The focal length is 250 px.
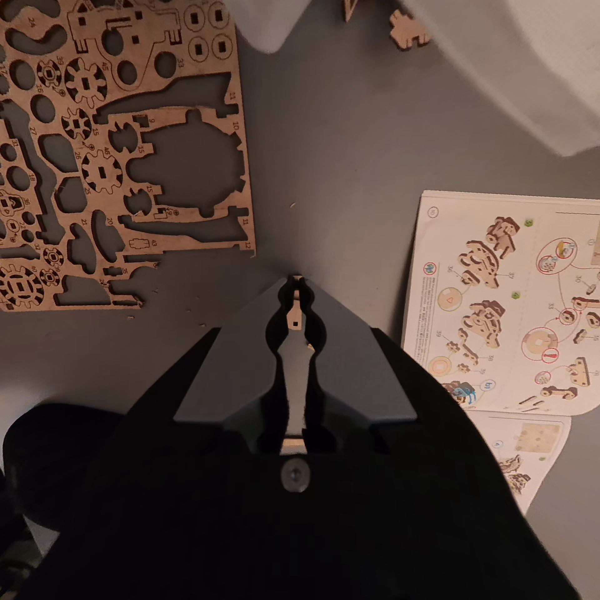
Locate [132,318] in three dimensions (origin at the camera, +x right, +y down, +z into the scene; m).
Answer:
(-0.117, 0.013, 0.176)

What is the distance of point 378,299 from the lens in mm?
169

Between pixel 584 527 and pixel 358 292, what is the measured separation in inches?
12.20

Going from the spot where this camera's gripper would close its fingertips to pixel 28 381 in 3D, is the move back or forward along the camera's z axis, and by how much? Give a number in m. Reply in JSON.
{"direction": "forward", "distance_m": 0.040}

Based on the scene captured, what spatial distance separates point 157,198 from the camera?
0.495ft

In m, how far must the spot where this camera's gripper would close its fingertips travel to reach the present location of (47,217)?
0.159

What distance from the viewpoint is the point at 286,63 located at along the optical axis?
0.131 m

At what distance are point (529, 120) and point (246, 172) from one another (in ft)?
0.435

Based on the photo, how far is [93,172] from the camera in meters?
0.145

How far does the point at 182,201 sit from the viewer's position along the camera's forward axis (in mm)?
151

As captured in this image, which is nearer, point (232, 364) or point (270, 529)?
point (270, 529)

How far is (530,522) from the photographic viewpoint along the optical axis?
0.229m

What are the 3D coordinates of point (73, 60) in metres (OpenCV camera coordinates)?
(-0.116, -0.123, 0.130)

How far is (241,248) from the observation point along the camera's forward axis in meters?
0.154

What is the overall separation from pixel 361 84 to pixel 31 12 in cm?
16.7

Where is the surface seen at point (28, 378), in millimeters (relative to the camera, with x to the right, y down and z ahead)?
(-208, 60, 193)

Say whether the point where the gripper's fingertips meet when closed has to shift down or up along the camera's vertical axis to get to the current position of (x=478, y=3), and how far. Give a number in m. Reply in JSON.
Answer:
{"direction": "up", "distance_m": 0.016}

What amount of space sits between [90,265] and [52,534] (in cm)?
28.2

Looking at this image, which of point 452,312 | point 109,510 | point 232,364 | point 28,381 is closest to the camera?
point 109,510

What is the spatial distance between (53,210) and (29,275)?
47 millimetres

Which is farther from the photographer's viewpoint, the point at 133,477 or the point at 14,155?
the point at 14,155

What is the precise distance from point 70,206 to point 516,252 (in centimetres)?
27.2

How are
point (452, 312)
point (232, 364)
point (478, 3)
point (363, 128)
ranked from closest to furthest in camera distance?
point (478, 3)
point (232, 364)
point (363, 128)
point (452, 312)

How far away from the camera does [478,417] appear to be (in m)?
0.194

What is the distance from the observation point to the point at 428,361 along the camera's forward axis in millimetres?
165

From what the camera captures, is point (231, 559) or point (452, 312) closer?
point (231, 559)

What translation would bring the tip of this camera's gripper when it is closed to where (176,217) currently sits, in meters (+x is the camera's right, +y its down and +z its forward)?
(-0.073, -0.037, -0.002)
